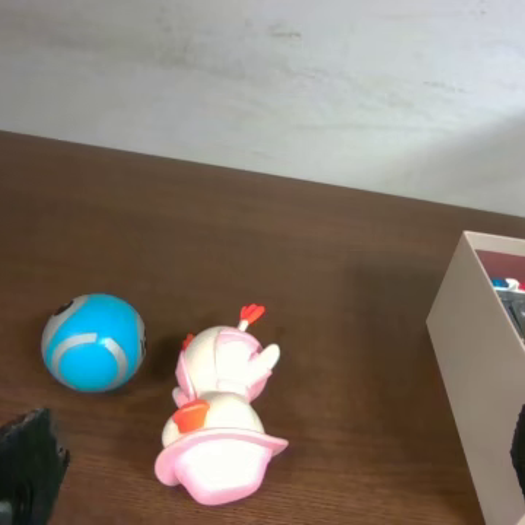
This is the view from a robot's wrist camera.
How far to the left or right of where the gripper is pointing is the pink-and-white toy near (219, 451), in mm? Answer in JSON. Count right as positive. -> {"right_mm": -35}
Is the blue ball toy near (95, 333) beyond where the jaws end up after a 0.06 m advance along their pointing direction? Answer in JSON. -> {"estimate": true}
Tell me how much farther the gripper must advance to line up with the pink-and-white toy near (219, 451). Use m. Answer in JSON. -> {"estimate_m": 0.094}
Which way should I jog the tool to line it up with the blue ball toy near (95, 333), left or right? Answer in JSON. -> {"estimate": "left"}
